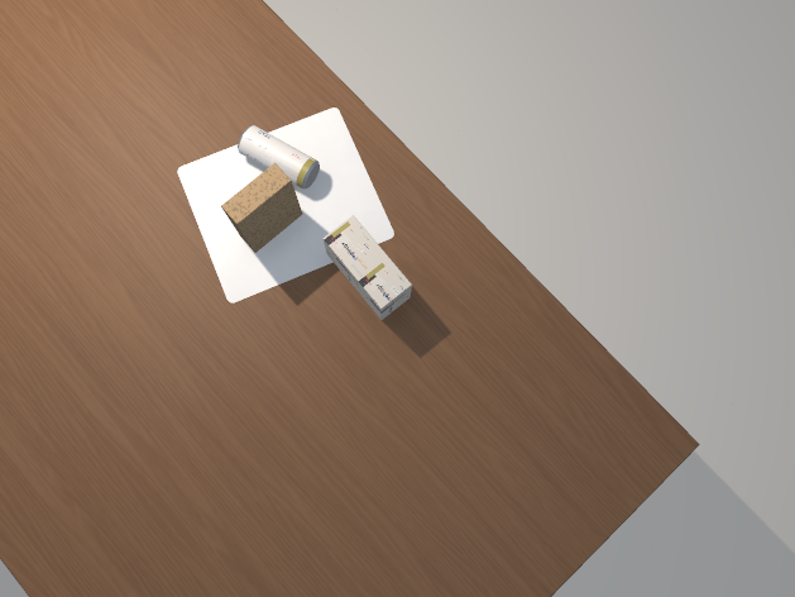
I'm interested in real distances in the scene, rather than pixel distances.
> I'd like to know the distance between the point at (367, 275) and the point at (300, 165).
0.23 meters
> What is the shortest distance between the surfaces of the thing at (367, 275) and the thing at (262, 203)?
0.08 meters
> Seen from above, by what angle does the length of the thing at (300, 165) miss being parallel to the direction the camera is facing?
64°
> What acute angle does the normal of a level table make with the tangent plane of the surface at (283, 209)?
0°
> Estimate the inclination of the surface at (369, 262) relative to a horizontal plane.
0°
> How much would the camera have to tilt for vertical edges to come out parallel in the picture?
77°
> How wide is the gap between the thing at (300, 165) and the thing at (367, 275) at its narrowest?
0.11 meters
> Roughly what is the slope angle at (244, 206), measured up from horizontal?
1°
